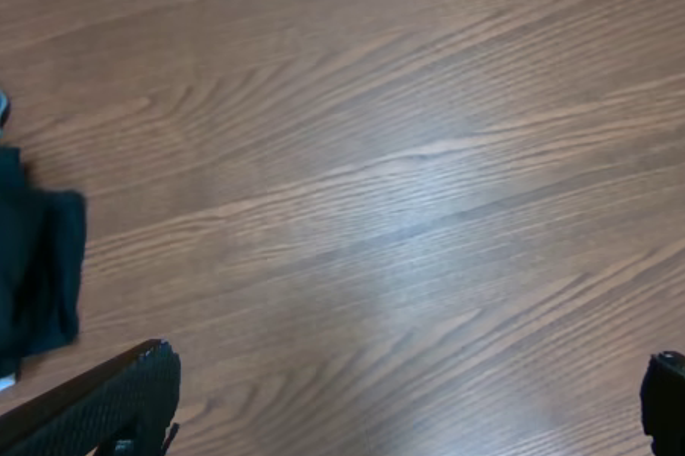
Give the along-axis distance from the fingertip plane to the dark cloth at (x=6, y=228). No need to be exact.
23 cm
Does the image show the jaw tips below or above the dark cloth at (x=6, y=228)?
below
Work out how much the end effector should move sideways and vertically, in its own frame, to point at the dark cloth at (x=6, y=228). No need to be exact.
29 cm to the left / 11 cm down
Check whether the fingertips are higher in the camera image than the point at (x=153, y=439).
yes
